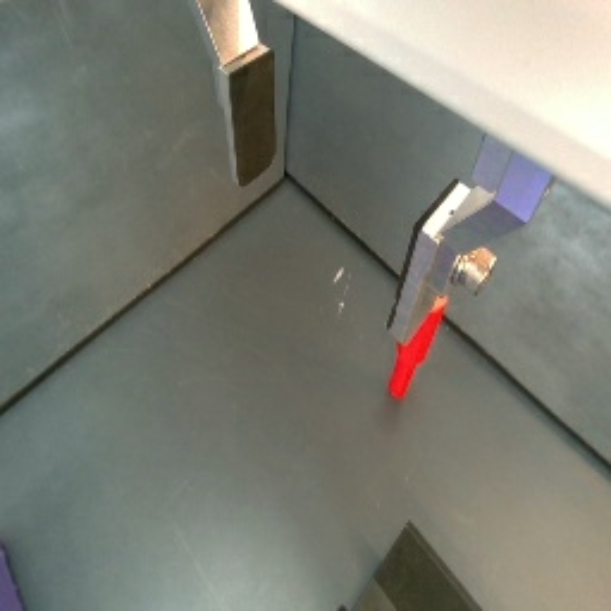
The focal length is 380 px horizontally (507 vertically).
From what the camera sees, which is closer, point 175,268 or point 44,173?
point 44,173

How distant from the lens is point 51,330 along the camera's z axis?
1.049ft

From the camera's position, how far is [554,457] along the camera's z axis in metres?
0.292

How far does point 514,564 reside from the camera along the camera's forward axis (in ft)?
0.844

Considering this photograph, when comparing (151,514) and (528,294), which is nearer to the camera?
(151,514)

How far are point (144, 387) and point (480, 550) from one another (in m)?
0.278

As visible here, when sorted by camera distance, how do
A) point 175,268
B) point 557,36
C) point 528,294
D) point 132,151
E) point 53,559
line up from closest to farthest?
1. point 557,36
2. point 53,559
3. point 528,294
4. point 132,151
5. point 175,268

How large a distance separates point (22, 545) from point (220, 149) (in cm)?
30.5

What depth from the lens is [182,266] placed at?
1.250ft

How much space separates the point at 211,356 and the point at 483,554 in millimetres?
241

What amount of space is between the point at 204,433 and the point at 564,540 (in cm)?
27.3

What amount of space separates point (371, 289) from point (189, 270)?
7.18 inches

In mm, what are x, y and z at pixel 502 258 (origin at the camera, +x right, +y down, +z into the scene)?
(176, -32, 320)

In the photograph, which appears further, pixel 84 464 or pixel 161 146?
pixel 161 146

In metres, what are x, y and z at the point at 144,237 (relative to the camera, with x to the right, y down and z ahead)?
(-0.147, -0.051, 0.356)

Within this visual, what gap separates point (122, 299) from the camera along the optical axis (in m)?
0.349

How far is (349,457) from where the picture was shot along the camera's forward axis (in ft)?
0.960

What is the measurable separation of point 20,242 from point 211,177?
0.568 ft

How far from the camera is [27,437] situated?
0.298 metres

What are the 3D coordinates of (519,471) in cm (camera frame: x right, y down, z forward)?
(17.1, 9.5, 28.7)

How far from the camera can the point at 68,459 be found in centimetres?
29.0

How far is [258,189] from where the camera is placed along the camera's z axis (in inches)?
16.53

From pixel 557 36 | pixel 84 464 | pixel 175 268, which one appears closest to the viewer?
pixel 557 36
